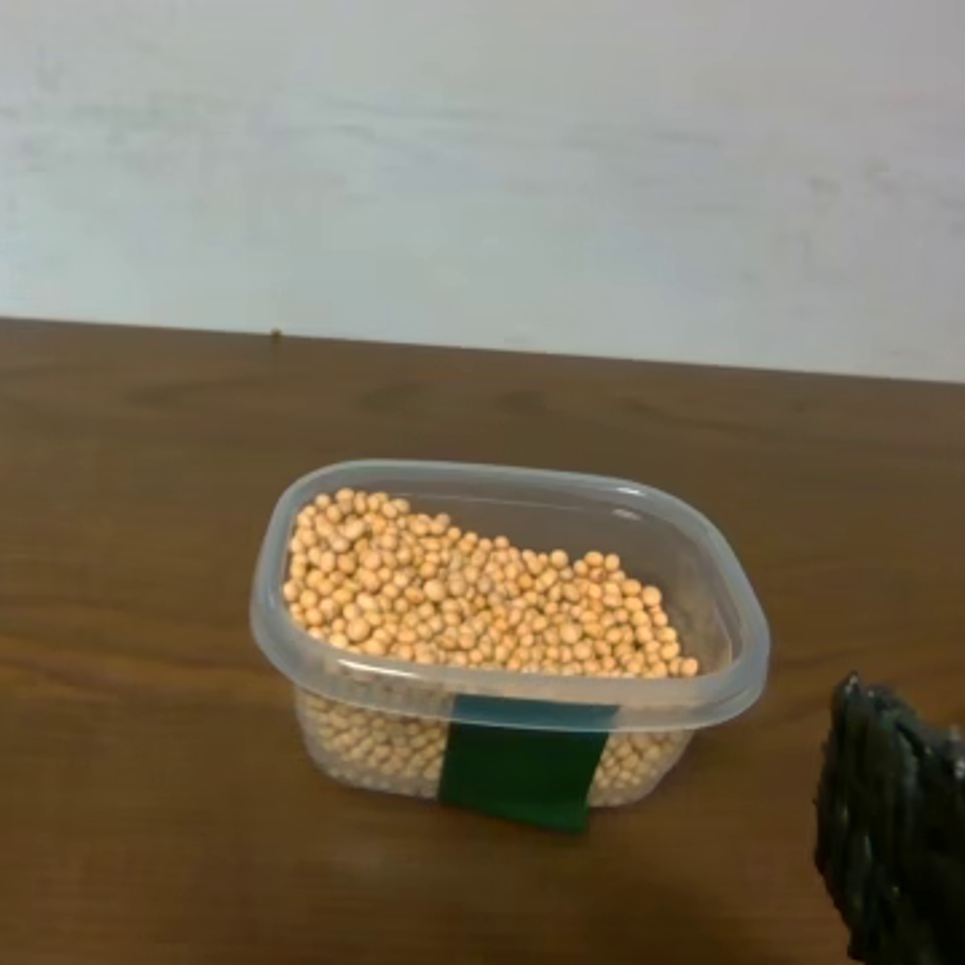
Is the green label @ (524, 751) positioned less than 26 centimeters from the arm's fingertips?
yes
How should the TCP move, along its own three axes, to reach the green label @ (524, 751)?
4.6 centimeters right / 11.1 centimeters down / 13.1 centimeters forward
